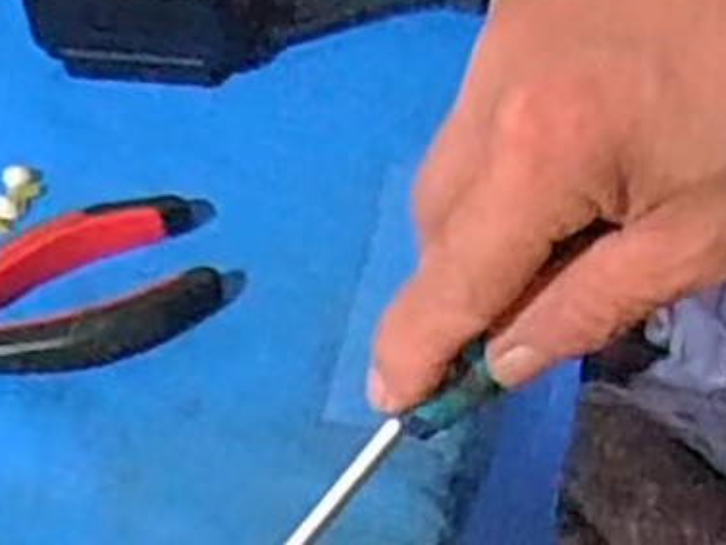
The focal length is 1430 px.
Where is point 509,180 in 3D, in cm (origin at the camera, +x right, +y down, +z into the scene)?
(3.0, -1.9, 29.1)

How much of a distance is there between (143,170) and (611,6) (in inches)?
10.88

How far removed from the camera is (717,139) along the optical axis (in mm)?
288

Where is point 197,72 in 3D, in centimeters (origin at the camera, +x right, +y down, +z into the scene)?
(-6.2, -7.6, 56.9)

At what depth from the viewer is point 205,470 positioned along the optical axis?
45.5cm

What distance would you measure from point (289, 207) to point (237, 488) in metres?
0.121

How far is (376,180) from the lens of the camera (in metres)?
0.534

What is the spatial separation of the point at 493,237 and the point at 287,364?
7.74 inches

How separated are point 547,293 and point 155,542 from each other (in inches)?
7.08

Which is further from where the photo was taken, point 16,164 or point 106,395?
point 16,164

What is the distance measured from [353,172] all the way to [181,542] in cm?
16.2

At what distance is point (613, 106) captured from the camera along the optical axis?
0.285m

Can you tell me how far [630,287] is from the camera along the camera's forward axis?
0.310m

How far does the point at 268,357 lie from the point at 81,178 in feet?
0.358

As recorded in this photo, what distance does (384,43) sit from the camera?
565mm

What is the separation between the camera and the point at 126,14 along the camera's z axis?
548 mm

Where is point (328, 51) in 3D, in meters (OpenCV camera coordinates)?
(-0.013, -0.085, 0.569)

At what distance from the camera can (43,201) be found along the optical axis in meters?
0.535

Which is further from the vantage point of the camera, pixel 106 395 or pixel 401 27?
pixel 401 27

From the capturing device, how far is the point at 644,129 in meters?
0.287

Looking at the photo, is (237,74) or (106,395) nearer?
(106,395)
